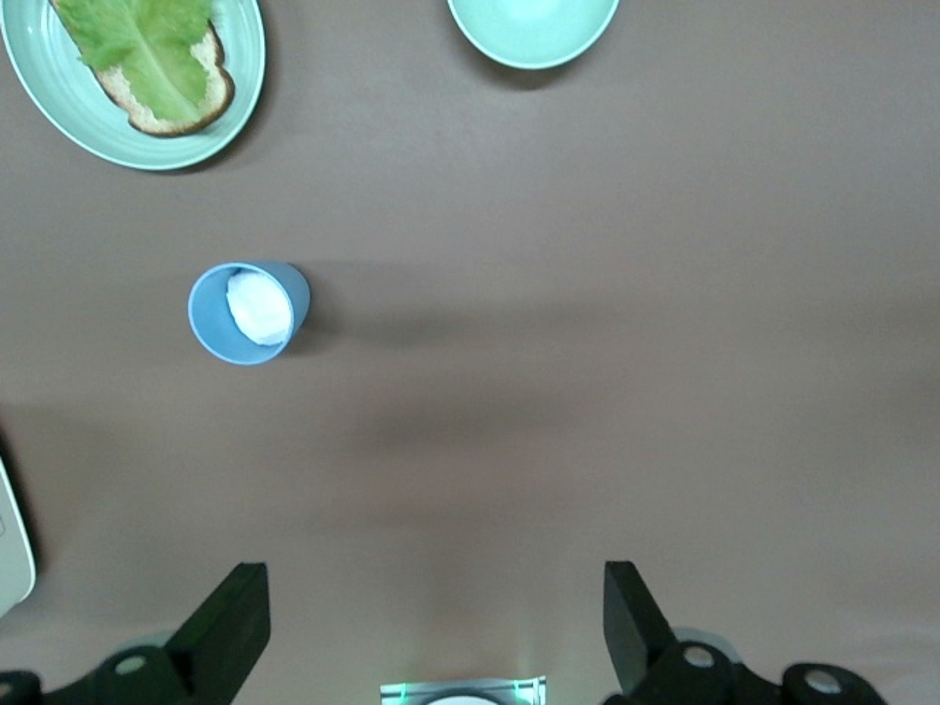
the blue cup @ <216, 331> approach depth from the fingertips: 11.8 in
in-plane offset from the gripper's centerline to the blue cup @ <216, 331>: 7.8 in left and 2.3 in up
